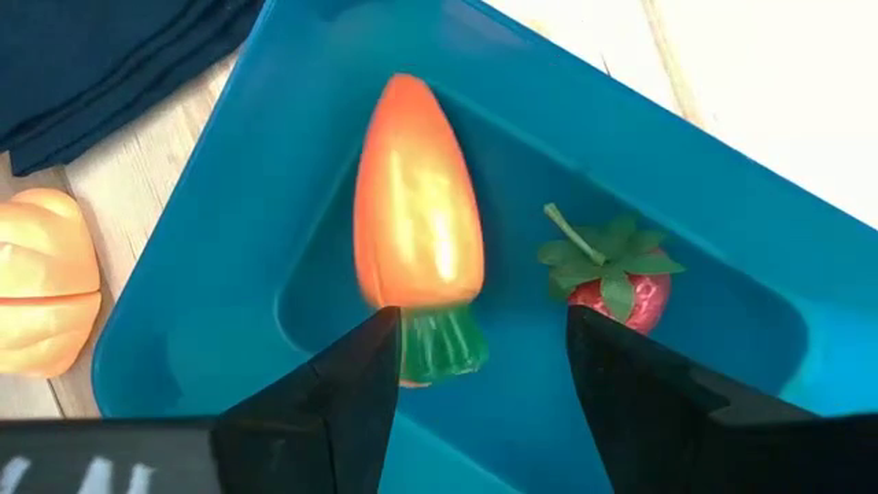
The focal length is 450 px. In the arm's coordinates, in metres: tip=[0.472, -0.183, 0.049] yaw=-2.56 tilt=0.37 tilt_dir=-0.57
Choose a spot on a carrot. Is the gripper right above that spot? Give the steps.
Carrot: pixel (419, 251)
Spot straight below the gripper: (498, 297)
Offset right in the image ≈ -0.020 m
Offset up in the image ≈ 0.017 m
Image right, in the arm's axes = (cos(yaw), sin(yaw)) = (cos(-2.56), sin(-2.56)) = (-0.836, -0.549)
Image up, in the arm's axes = (-sin(yaw), cos(yaw)) = (0.549, -0.836)
Move = offset right * image right + offset up * image up = -0.020 * (-0.836, -0.549) + 0.017 * (0.549, -0.836) = (0.026, -0.003) m
New position = tip + move = (0.472, -0.183) + (0.026, -0.003) = (0.498, -0.186) m
Distance to move = sqrt(0.026^2 + (-0.003)^2) = 0.026 m
Lined up (within 0.02 m)? 0.026 >= 0.02, so no
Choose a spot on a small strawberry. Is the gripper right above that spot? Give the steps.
Small strawberry: pixel (611, 273)
Spot straight below the gripper: (498, 297)
Offset right in the image ≈ 0.032 m
Offset up in the image ≈ 0.011 m
Image right, in the arm's axes = (cos(yaw), sin(yaw)) = (cos(-2.56), sin(-2.56)) = (-0.836, -0.549)
Image up, in the arm's axes = (-sin(yaw), cos(yaw)) = (0.549, -0.836)
Move = offset right * image right + offset up * image up = 0.032 * (-0.836, -0.549) + 0.011 * (0.549, -0.836) = (-0.021, -0.027) m
New position = tip + move = (0.472, -0.183) + (-0.021, -0.027) = (0.451, -0.210) m
Distance to move = sqrt((-0.021)^2 + (-0.027)^2) = 0.034 m
Lined up (within 0.02 m)? 0.034 >= 0.02, so no
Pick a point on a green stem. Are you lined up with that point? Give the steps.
Green stem: pixel (550, 207)
Spot straight below the gripper: (498, 297)
Offset right in the image ≈ 0.017 m
Offset up in the image ≈ 0.030 m
Image right, in the arm's axes = (cos(yaw), sin(yaw)) = (cos(-2.56), sin(-2.56)) = (-0.836, -0.549)
Image up, in the arm's axes = (-sin(yaw), cos(yaw)) = (0.549, -0.836)
Move = offset right * image right + offset up * image up = 0.017 * (-0.836, -0.549) + 0.030 * (0.549, -0.836) = (0.002, -0.034) m
New position = tip + move = (0.472, -0.183) + (0.002, -0.034) = (0.474, -0.217) m
Distance to move = sqrt(0.002^2 + (-0.034)^2) = 0.034 m
Lined up (within 0.02 m)? 0.034 >= 0.02, so no
